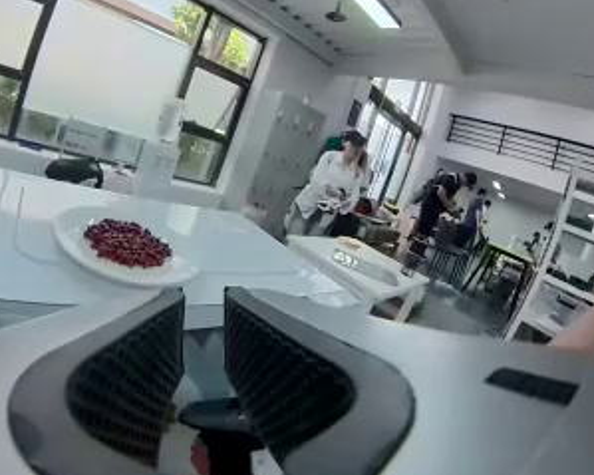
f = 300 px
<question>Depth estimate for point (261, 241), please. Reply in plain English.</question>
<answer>Maybe 517 mm.</answer>
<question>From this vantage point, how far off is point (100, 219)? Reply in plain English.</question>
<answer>Maybe 290 mm.</answer>
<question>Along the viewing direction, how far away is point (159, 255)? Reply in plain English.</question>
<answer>Somewhere near 289 mm.</answer>
